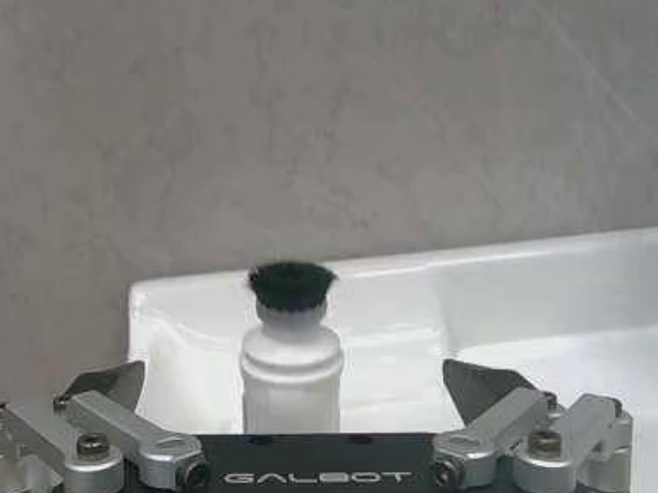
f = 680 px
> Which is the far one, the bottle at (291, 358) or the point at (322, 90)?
point at (322, 90)
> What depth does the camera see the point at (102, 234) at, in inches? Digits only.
17.9
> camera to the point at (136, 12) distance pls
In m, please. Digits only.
0.413
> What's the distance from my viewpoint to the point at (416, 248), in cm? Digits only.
49.6
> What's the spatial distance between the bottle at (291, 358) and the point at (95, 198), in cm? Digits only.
25.8
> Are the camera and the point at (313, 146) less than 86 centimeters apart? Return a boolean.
True
